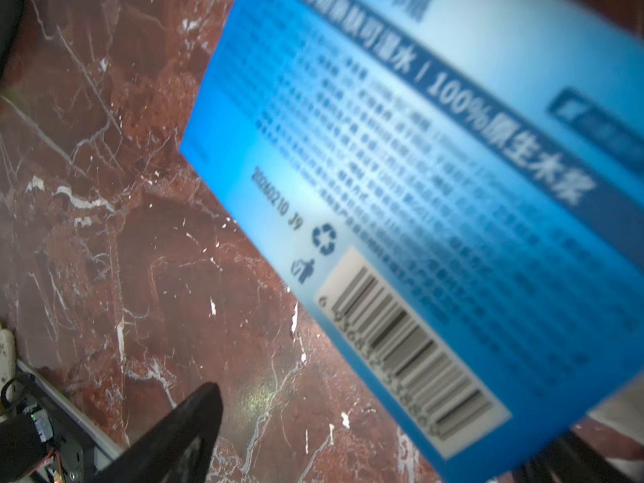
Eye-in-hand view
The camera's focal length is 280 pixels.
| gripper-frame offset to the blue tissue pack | Right: 2 cm, up: 7 cm and back: 1 cm |
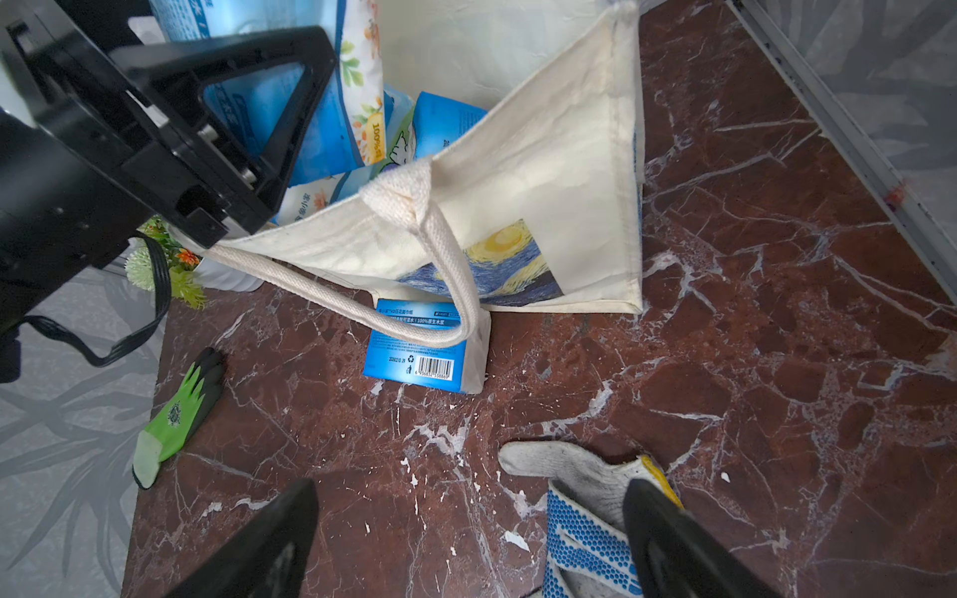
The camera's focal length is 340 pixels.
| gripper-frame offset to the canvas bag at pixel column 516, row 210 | Right: 3 cm, up: 4 cm and forward: 14 cm |
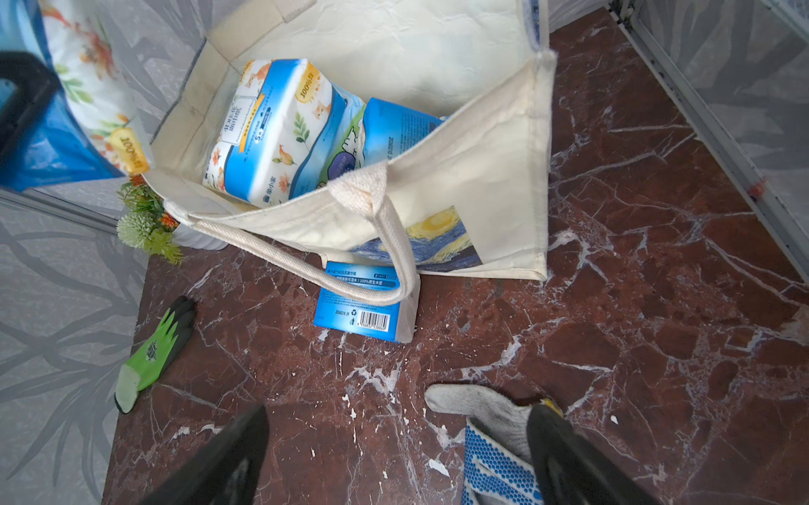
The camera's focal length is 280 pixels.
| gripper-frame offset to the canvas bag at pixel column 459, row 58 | Right: 6 cm, up: 13 cm and forward: 29 cm |
